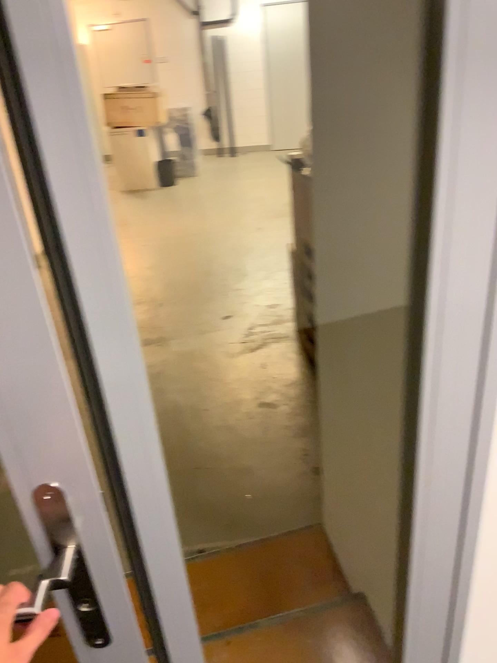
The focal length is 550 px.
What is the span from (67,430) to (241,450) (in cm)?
222

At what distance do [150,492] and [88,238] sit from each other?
1.30 ft

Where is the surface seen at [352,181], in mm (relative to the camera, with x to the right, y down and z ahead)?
(210, -287, 1108)

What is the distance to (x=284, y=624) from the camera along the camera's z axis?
66.8 inches

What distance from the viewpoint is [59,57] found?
61cm

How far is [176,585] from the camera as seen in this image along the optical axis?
0.89 metres

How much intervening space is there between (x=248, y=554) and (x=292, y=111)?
2.03m

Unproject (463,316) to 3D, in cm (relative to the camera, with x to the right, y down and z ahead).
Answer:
(30, -1, 78)

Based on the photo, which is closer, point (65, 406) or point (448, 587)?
point (65, 406)

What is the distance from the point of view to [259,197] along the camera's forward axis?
2.88 meters

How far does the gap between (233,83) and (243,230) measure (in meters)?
0.73

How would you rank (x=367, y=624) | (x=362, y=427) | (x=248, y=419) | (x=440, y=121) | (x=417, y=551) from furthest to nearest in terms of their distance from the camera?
1. (x=248, y=419)
2. (x=367, y=624)
3. (x=362, y=427)
4. (x=417, y=551)
5. (x=440, y=121)

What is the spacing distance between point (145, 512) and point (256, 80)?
228 centimetres

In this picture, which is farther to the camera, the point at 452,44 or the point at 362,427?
the point at 362,427

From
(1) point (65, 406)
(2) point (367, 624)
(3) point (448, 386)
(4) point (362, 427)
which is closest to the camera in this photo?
(1) point (65, 406)

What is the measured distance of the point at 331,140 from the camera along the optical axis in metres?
1.13

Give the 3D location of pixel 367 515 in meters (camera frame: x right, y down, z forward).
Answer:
(0.33, 0.53, 1.53)

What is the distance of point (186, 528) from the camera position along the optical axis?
2377 millimetres

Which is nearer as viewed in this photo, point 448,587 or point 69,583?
point 69,583

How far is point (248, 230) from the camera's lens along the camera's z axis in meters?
2.97

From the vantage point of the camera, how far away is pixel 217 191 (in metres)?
2.85

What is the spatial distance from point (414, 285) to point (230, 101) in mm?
1920

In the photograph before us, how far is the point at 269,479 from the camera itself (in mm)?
2619
